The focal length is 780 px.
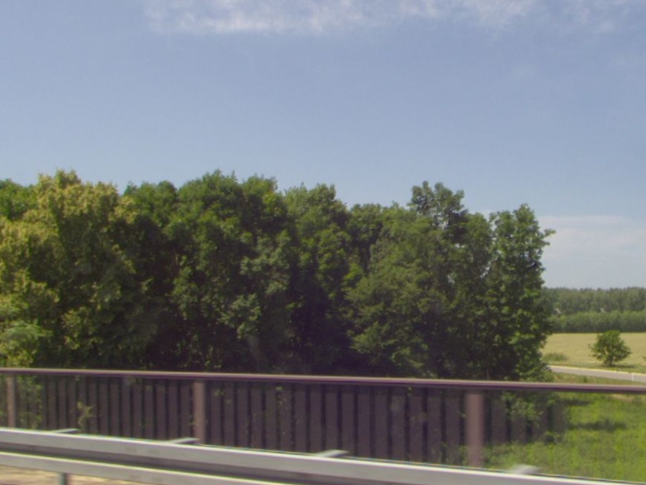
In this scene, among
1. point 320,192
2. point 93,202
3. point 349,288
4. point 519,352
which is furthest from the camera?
point 519,352

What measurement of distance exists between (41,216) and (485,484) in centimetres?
2302

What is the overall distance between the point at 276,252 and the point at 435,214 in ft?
51.6

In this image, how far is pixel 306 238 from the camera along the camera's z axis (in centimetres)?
4147

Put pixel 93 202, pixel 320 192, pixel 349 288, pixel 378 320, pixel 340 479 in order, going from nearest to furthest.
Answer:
1. pixel 93 202
2. pixel 340 479
3. pixel 378 320
4. pixel 349 288
5. pixel 320 192

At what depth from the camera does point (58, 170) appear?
1395 inches

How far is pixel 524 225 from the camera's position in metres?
54.7

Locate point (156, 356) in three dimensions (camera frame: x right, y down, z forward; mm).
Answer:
(-8033, 5334, 38131)

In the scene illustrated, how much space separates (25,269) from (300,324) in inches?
697

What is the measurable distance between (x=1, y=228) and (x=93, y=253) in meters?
4.16

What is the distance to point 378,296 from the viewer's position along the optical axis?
40.8m

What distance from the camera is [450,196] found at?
48702 millimetres

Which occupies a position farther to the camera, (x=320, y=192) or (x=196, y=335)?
(x=320, y=192)

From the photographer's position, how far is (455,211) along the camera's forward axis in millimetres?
48690

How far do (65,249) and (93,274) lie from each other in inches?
88.0

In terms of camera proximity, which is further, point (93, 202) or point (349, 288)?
point (349, 288)

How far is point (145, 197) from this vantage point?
37.9 m

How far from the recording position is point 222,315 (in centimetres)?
3534

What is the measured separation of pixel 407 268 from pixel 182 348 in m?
12.9

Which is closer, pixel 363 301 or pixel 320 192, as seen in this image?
pixel 363 301

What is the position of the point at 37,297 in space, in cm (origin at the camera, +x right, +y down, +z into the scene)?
(-1205, 228, 3393)

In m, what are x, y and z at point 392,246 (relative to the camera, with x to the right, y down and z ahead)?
(4.42, 0.28, 49.50)

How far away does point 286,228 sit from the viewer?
4061cm
